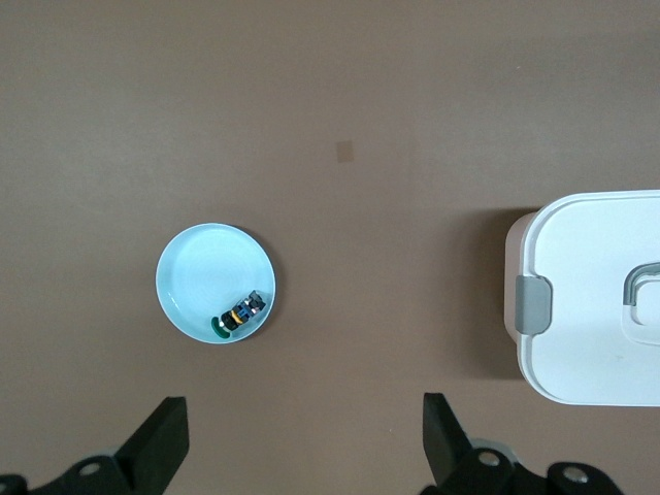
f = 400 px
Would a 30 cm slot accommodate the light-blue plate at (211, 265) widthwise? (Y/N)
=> Y
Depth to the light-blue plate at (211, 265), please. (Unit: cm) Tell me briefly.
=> Seen from the camera, the light-blue plate at (211, 265) lies at a depth of 61.3 cm.
